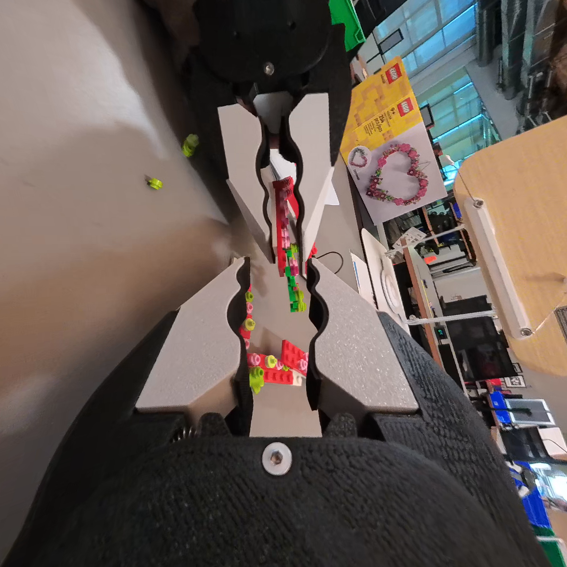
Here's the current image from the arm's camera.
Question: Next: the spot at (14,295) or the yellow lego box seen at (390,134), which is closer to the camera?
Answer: the spot at (14,295)

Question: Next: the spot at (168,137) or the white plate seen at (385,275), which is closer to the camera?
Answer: the spot at (168,137)

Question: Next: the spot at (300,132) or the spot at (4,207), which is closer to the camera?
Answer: the spot at (4,207)

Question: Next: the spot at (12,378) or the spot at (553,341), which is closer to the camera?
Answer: the spot at (12,378)

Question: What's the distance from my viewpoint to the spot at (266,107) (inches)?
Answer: 6.7 in

